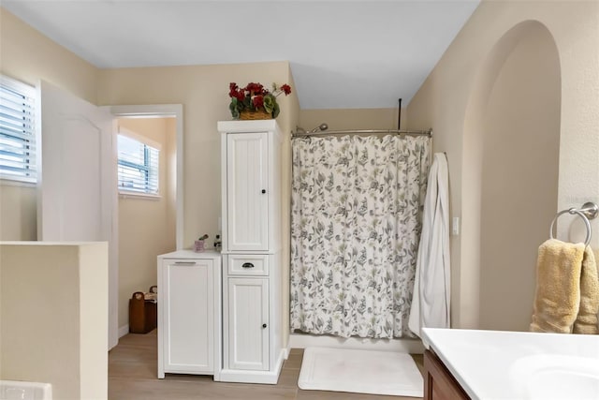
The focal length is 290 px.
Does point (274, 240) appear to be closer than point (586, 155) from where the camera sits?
No

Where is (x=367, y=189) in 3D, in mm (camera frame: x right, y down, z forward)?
(581, -88, 2496)

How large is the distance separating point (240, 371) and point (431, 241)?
168 centimetres

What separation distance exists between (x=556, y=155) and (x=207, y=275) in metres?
2.34

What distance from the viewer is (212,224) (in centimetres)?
246

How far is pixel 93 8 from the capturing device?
69.9 inches

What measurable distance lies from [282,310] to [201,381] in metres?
0.75

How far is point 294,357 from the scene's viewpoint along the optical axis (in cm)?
244

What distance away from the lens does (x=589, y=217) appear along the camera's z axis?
99 centimetres

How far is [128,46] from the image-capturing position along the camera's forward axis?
220 centimetres

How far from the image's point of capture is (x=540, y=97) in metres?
1.78

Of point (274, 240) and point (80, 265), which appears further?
point (274, 240)

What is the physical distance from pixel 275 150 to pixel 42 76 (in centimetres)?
170

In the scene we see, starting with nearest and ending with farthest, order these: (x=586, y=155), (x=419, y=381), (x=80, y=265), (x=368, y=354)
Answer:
(x=80, y=265), (x=586, y=155), (x=419, y=381), (x=368, y=354)

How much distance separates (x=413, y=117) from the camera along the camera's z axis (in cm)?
313

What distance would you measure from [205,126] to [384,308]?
218 centimetres

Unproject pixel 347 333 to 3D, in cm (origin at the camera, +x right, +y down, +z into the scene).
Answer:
(42, 116, 254)

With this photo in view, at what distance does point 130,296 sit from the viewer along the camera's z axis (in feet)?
9.67

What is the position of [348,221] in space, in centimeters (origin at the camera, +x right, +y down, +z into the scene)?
(42, 19, 251)

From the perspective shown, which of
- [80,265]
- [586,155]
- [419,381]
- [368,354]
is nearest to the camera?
[80,265]

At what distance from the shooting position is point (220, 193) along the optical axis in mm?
2461

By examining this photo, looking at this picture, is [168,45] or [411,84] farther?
[411,84]

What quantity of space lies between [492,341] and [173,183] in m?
3.80
